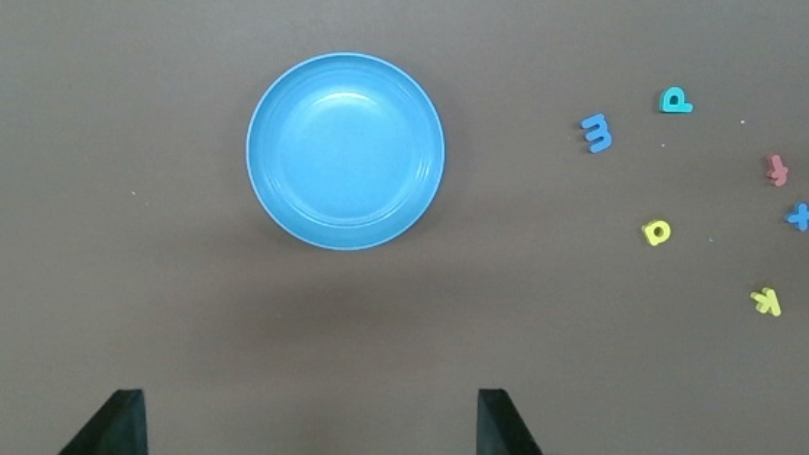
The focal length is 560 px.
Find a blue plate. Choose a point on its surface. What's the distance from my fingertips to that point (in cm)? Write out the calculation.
Where the fingertips would meet: at (313, 402), depth ≈ 16.4 cm
Blue plate: at (346, 138), depth ≈ 57.7 cm
Forward = object depth − fingertip depth = 57.7 − 16.4 = 41.3 cm
Right of the fingertips ≈ 0.8 cm
Down from the fingertips ≈ -11.4 cm
Total distance = √(forward² + right² + down²) = √(41.3² + 0.8² + (-11.4)²) = 42.9 cm
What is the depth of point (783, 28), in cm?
56.4
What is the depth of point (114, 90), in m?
0.573
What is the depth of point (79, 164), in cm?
58.6
